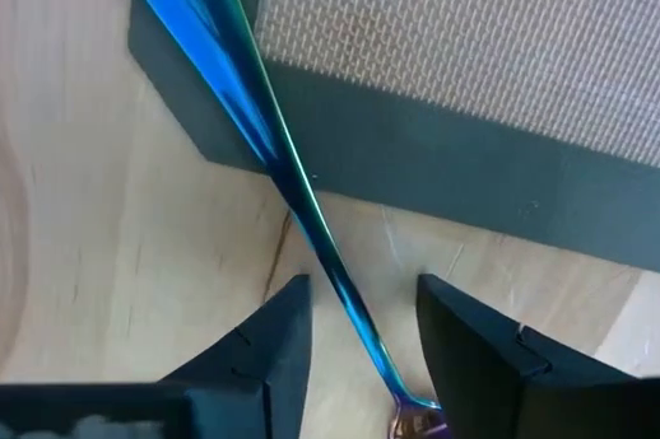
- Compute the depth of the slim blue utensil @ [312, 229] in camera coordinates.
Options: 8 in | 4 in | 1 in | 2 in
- 4 in
